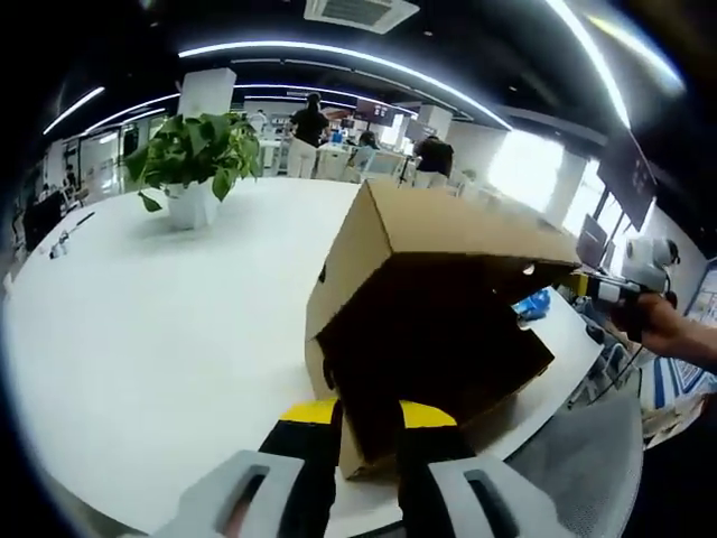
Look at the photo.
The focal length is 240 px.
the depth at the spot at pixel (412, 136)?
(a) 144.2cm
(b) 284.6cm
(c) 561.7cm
b
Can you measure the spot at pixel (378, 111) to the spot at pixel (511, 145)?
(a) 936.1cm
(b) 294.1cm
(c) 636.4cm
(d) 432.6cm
b
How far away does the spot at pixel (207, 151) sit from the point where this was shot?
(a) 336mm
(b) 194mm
a
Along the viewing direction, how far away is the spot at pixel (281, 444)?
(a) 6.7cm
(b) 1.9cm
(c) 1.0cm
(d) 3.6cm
a
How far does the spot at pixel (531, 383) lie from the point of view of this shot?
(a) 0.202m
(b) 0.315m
b
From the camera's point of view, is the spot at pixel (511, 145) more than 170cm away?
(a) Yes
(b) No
a
